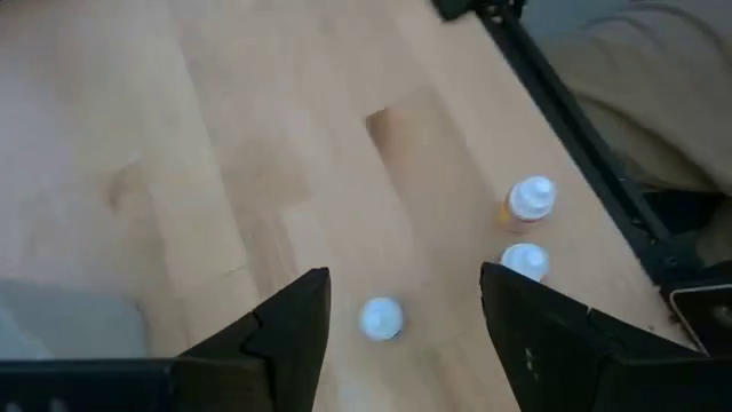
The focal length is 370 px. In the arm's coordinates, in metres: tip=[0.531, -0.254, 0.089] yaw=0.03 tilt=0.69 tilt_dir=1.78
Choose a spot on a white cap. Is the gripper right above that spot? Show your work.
White cap: pixel (381, 317)
Spot straight below the gripper: (413, 300)
Error right in the image: about -0.011 m
Error up in the image: about -0.011 m
Image right, in the arm's axes = (cos(yaw), sin(yaw)) = (cos(0.03), sin(0.03)) = (1.000, 0.030)
Image up, in the arm's axes = (-sin(yaw), cos(yaw)) = (-0.030, 1.000)
Move = error right * image right + error up * image up = -0.011 * (1.000, 0.030) + (-0.011) * (-0.030, 1.000) = (-0.011, -0.011) m
New position = tip + move = (0.531, -0.254) + (-0.011, -0.011) = (0.520, -0.265) m
Distance to move = sqrt((-0.011)^2 + (-0.011)^2) = 0.016 m
Lined up (within 0.02 m)? 0.016 < 0.02, so yes
